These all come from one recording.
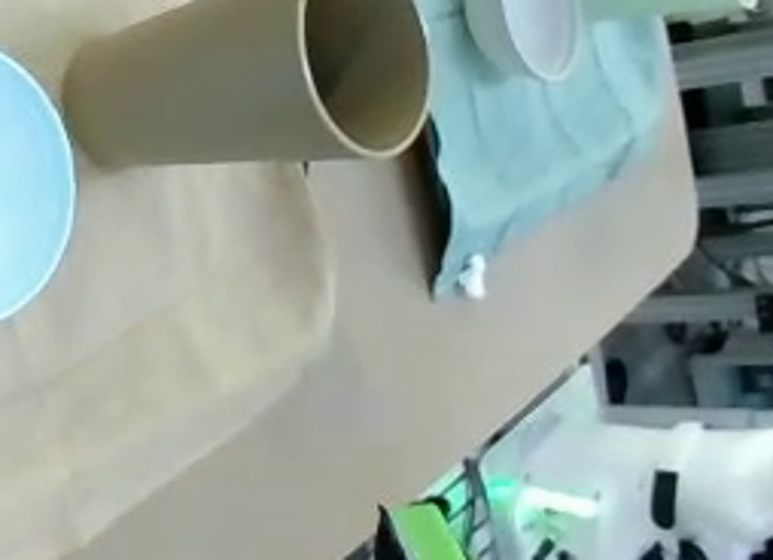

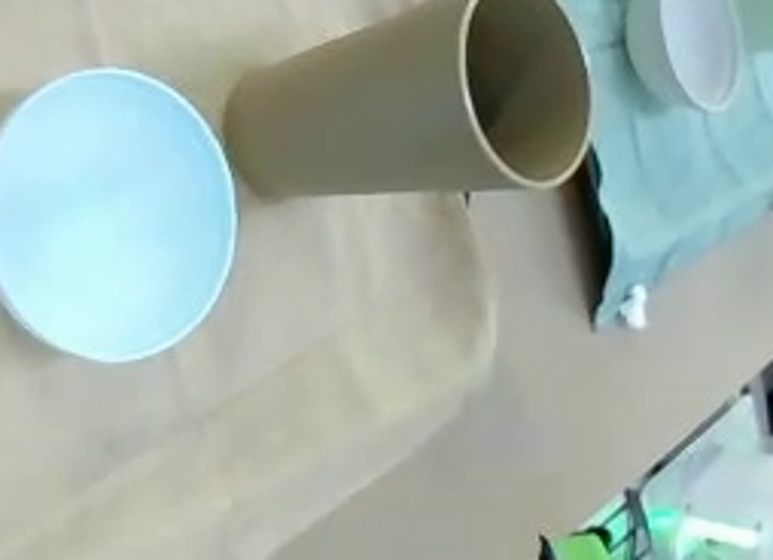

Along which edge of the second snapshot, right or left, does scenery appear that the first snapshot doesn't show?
Left
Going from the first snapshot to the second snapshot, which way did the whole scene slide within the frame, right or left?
Right
